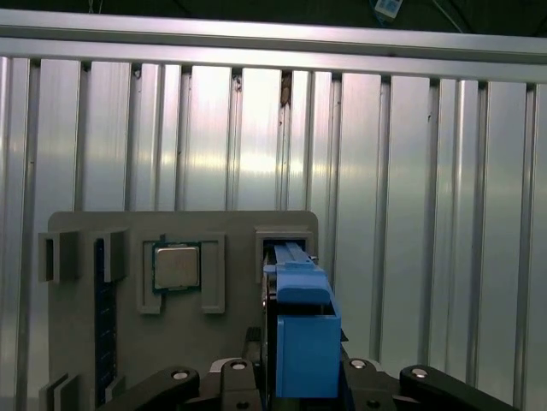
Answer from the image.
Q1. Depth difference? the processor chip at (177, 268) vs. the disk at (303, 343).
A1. Approximately 14.0 centimetres

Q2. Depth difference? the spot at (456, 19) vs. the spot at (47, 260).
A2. Approximately 88.8 centimetres

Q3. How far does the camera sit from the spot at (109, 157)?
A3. Approximately 26.8 centimetres

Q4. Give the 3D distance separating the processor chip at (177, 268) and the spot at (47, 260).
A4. Approximately 9.0 centimetres

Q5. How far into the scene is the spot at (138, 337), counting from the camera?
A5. Approximately 25.8 centimetres

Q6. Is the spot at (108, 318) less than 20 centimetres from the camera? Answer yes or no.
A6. No

